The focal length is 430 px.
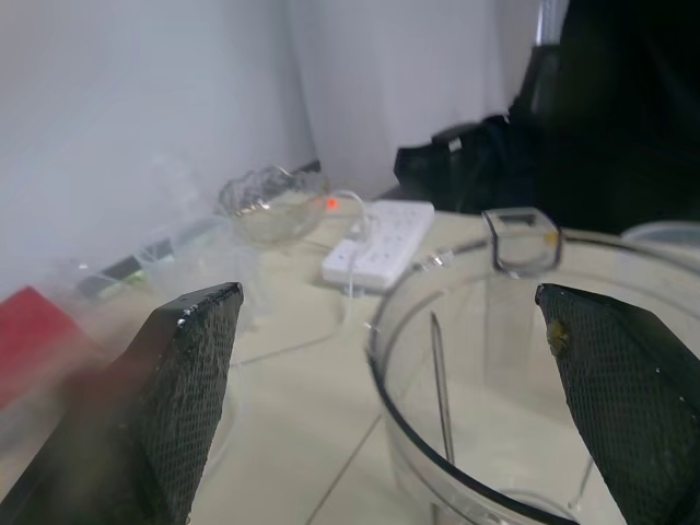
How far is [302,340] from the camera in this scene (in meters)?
0.40

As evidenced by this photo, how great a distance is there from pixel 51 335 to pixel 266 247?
25.7 centimetres

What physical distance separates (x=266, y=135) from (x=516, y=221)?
0.73 meters

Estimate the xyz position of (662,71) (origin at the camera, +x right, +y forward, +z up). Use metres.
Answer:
(0.359, 0.477, 0.223)

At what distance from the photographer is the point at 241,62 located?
30.17 inches

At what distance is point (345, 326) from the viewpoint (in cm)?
40.6

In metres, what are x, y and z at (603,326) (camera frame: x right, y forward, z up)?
(0.045, 0.075, -0.011)

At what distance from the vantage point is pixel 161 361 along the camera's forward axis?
0.06m

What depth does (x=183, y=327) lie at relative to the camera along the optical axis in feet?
0.23

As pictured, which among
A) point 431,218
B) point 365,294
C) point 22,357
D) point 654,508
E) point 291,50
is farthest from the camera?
point 291,50

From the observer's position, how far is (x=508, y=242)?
0.575ft

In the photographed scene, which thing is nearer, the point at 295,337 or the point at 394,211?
the point at 295,337

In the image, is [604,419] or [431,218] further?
[431,218]

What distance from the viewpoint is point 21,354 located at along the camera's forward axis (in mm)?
339

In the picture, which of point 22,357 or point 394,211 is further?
point 394,211

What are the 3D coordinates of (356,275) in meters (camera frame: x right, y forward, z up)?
(0.008, 0.457, -0.010)

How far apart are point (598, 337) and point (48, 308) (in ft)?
1.41

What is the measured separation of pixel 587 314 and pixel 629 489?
0.098 ft

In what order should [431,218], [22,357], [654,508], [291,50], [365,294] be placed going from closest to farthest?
[654,508] → [22,357] → [365,294] → [431,218] → [291,50]

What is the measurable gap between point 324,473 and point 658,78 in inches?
21.86

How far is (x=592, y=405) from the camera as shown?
0.259 ft

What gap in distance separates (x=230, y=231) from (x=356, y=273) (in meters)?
0.14

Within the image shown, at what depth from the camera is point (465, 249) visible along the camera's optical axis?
17.3 centimetres
